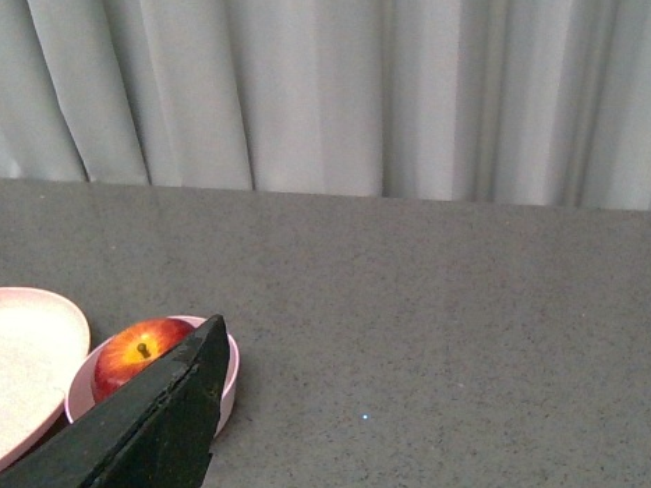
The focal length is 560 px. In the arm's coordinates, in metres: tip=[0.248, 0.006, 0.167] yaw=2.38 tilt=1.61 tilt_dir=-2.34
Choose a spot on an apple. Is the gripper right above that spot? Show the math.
Apple: at (141, 352)
Going straight down, the gripper lands: below the image
Gap right in the image ≈ -0.194 m
Gap up in the image ≈ 0.220 m
Image right, in the arm's axes = (cos(yaw), sin(yaw)) = (cos(2.38), sin(2.38)) = (-0.724, 0.690)
Image up, in the arm's axes = (-sin(yaw), cos(yaw)) = (-0.690, -0.724)
Move = gap right × image right + gap up × image up = -0.194 × (-0.724, 0.690) + 0.220 × (-0.690, -0.724) = (-0.011, -0.293) m
Target = tip + move = (0.248, 0.006) + (-0.011, -0.293) = (0.237, -0.287) m
Length of the move = √((-0.011)² + (-0.293)²) = 0.293 m
Lined up (within 0.02 m)? 0.293 ≥ 0.02, so no
